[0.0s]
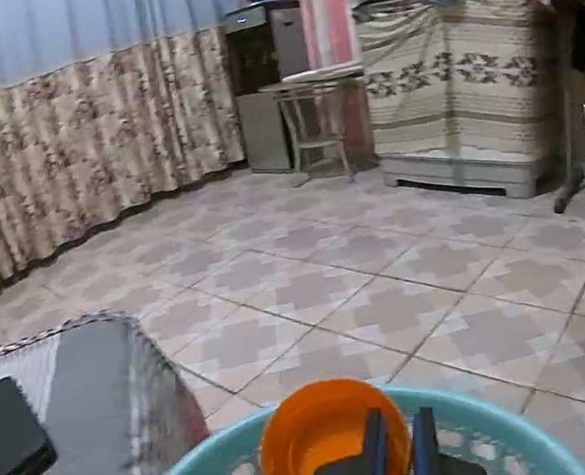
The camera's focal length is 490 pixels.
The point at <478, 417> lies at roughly 24.6 cm from the camera.
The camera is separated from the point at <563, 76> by 171.6 cm.
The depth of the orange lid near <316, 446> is 11.3 cm.
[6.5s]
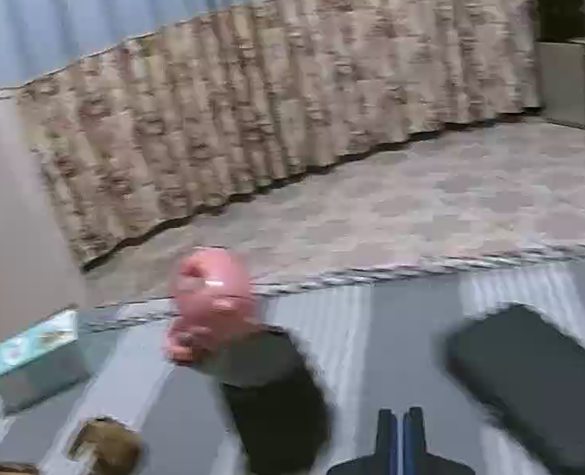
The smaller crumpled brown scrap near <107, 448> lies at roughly 30.1 cm from the camera.
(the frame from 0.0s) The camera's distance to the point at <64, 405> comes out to 38.0 cm.
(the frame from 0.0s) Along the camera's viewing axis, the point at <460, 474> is 8.3 cm out.
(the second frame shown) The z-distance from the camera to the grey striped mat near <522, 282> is 38.1 cm.
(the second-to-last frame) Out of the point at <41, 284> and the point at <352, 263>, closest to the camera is the point at <352, 263>.
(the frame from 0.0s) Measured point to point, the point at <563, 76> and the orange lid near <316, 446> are 207.3 cm apart.
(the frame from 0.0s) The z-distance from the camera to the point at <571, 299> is 112.0 cm.
